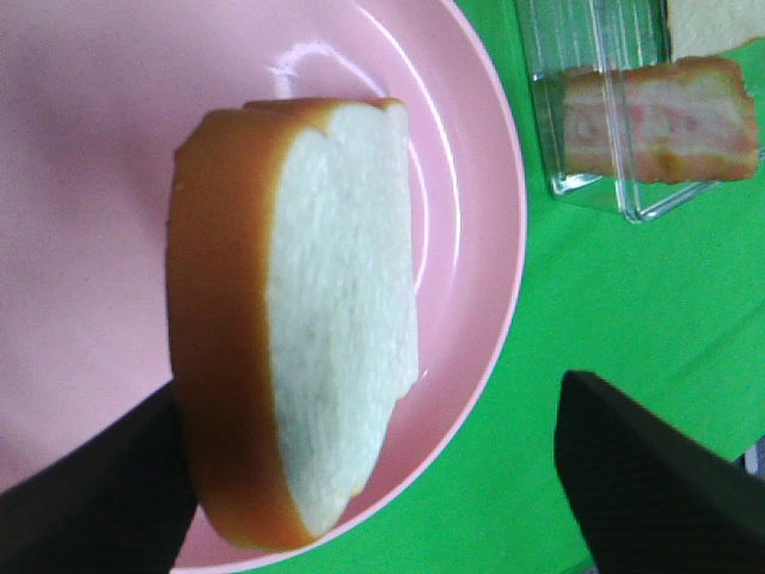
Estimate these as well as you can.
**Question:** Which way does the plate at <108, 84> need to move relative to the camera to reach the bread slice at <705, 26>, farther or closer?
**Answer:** Farther

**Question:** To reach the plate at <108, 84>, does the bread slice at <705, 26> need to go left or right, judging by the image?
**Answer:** Left

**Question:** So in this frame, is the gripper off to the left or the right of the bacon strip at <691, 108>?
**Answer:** Left

